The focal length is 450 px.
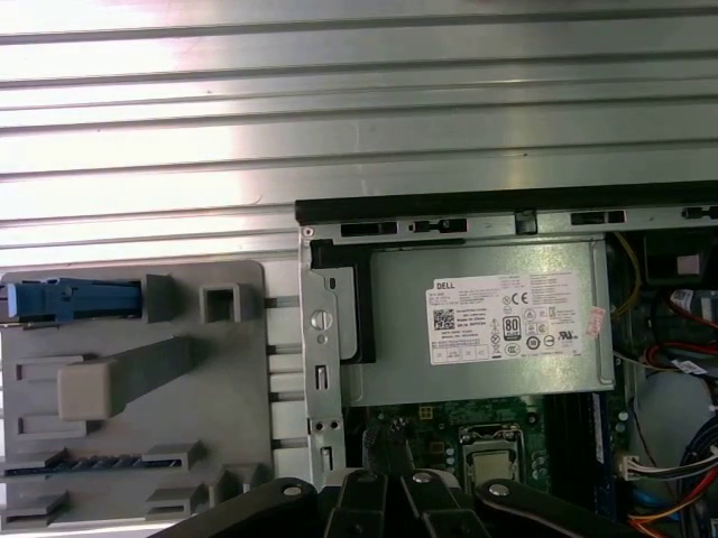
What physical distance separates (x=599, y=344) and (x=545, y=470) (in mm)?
185

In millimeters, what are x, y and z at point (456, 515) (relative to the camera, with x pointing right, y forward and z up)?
(20, 92, -50)

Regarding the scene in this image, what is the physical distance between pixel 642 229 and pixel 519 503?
173mm

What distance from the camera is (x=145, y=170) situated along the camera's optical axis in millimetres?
379

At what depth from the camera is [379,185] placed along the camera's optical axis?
382mm

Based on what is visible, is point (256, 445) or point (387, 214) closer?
point (387, 214)

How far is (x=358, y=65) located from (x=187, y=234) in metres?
0.208

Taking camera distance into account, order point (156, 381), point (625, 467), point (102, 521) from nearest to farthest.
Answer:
point (156, 381), point (625, 467), point (102, 521)

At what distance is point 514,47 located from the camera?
0.388m

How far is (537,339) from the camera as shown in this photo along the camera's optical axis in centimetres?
22.1

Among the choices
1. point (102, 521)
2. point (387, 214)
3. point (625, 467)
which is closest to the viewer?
point (387, 214)

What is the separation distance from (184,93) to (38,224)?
0.551 feet

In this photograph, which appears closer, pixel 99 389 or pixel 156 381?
pixel 99 389

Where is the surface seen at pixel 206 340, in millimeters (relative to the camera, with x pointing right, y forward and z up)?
(-127, 369, -55)

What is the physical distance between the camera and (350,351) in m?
0.208

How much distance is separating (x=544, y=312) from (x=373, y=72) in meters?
0.267

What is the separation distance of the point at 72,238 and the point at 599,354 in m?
0.404

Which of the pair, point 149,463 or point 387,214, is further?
point 149,463

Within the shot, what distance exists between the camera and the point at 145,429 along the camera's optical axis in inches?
14.36

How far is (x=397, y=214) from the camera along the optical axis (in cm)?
21.0

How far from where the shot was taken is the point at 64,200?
1.235 ft

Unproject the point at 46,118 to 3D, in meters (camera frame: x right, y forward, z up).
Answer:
(-0.270, 0.378, 0.134)

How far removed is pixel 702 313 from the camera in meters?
0.304
